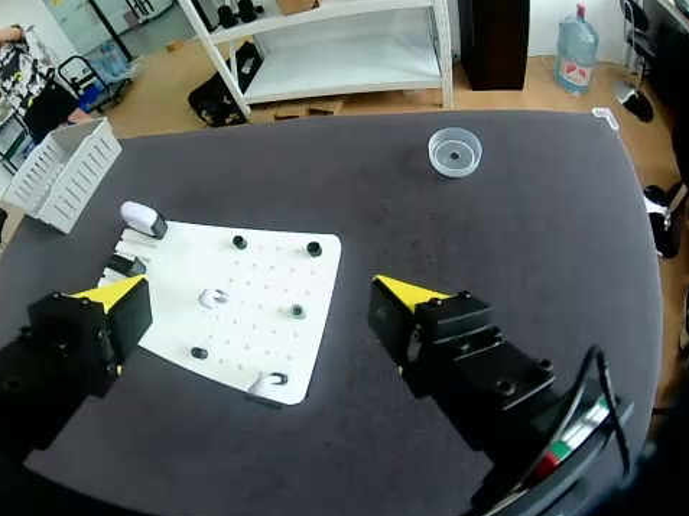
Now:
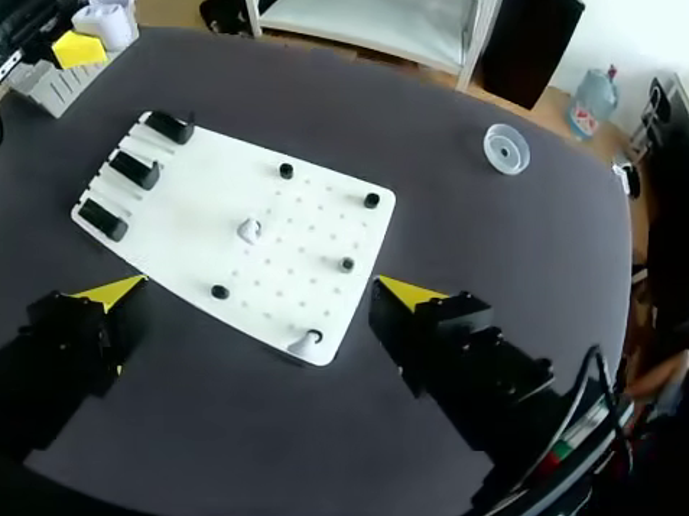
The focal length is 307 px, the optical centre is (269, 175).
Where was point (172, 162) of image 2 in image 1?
[155, 255]
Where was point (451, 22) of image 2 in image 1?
[419, 37]
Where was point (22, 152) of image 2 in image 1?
[43, 266]
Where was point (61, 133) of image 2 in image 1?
[71, 246]
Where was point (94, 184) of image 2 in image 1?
[100, 283]
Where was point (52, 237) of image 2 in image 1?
hidden
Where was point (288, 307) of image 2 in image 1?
[255, 357]
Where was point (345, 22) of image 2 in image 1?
[322, 75]
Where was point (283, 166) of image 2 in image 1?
[236, 239]
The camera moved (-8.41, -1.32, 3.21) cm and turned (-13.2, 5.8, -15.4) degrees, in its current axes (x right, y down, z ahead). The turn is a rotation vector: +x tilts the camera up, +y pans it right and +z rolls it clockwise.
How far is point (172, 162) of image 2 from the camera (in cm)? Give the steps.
In image 1: (155, 255)
Lens distortion: too large to triangulate
Depth ≈ 30.5 cm
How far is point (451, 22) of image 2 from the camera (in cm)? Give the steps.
In image 1: (419, 37)
Lens distortion: too large to triangulate
Depth ≈ 136.5 cm
